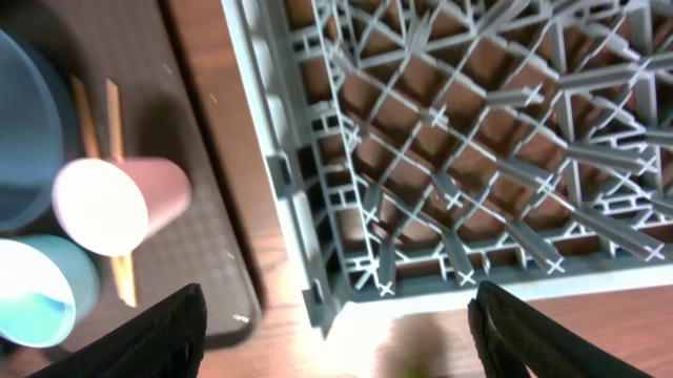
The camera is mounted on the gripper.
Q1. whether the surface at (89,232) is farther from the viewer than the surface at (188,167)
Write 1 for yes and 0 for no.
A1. 0

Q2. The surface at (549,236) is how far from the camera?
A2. About 28.3 centimetres.

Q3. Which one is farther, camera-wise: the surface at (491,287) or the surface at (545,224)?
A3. The surface at (545,224).

